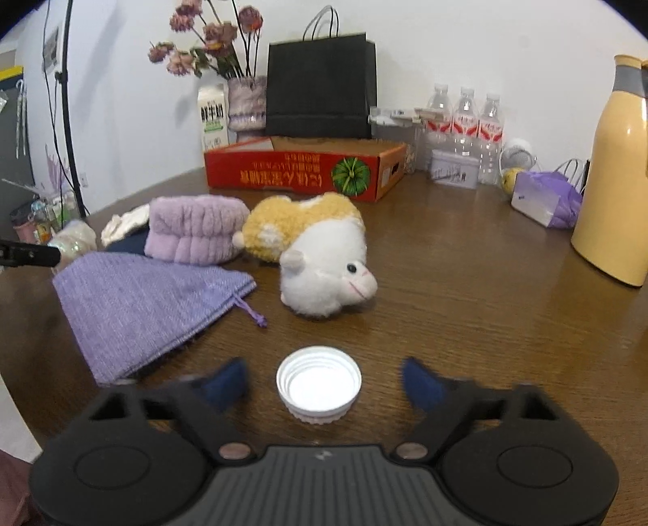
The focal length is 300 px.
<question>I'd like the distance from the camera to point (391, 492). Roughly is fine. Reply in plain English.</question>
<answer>It's 0.04m away.</answer>
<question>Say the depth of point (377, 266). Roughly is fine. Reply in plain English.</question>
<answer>Roughly 0.27m.</answer>
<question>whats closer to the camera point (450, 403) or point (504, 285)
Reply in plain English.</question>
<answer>That's point (450, 403).</answer>
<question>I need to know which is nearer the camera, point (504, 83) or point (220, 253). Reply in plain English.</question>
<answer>Point (220, 253).</answer>
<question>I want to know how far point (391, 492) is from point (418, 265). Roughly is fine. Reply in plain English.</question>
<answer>I get 0.25m.</answer>
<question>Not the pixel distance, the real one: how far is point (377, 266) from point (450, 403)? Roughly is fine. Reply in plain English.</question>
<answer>Estimated: 0.20m.</answer>
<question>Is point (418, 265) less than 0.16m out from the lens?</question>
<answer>no</answer>
